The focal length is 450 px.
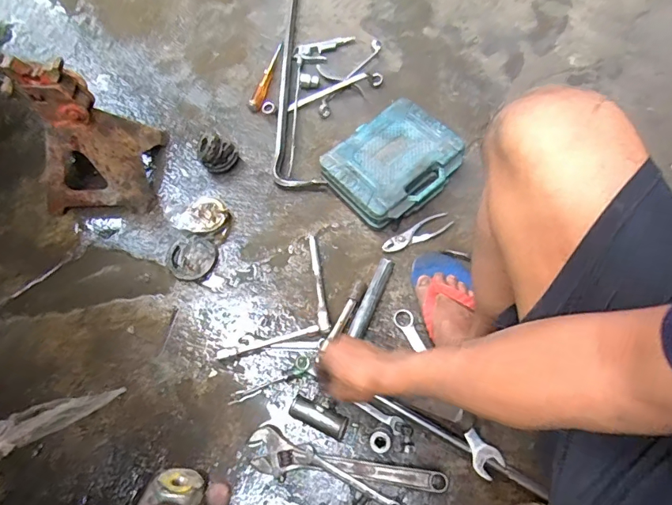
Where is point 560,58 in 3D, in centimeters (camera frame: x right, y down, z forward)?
(49.8, -42.9, 98.9)

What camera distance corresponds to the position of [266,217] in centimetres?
84.8

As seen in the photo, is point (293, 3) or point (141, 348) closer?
point (141, 348)

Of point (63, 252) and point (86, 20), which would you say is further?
point (86, 20)

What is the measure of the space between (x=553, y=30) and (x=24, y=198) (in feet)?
3.88

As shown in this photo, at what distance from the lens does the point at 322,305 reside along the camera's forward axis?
0.76 m

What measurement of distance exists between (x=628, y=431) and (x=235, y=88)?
913mm

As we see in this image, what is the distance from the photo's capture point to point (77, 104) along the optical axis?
0.69m

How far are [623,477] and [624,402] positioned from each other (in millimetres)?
84

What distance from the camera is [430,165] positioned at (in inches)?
32.60

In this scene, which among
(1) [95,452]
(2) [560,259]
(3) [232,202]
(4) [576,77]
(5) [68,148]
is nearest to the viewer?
(2) [560,259]

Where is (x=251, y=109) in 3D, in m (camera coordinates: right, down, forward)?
(-0.176, -0.298, 0.933)

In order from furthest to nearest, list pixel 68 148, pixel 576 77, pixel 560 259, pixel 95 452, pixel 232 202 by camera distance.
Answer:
pixel 576 77
pixel 232 202
pixel 68 148
pixel 95 452
pixel 560 259

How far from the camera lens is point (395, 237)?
826 mm

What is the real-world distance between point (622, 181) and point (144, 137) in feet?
2.57

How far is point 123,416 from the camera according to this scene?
2.303 feet

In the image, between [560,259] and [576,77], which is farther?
[576,77]

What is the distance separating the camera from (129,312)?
764mm

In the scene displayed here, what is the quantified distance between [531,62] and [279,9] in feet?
1.92

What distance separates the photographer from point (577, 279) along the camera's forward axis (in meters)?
0.38

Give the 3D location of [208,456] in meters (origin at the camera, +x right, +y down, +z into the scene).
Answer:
(-0.195, 0.311, 0.684)

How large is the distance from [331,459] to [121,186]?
23.16 inches

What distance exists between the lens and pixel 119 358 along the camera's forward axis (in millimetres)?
727
